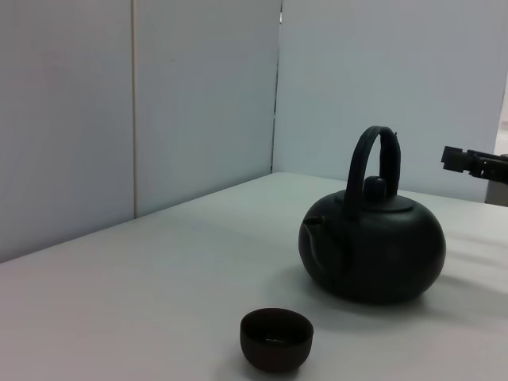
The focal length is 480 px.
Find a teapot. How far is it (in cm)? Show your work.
Pixel: (373, 247)
Edges: (334, 193), (441, 268)
Size in the image = sqrt((441 - 334)^2 + (268 - 193)^2) = 131 px
True size ≈ 11.5 cm
Distance from the camera = focal length * true size / size in the image = 480 * 11.5 / 131 = 42.1 cm
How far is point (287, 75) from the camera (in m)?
0.935
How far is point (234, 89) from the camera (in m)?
0.816
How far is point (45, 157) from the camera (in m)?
0.523
